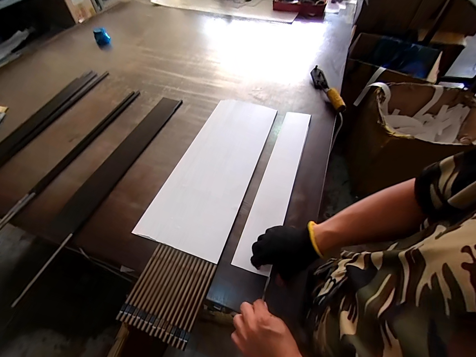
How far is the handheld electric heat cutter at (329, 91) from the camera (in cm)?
89.5
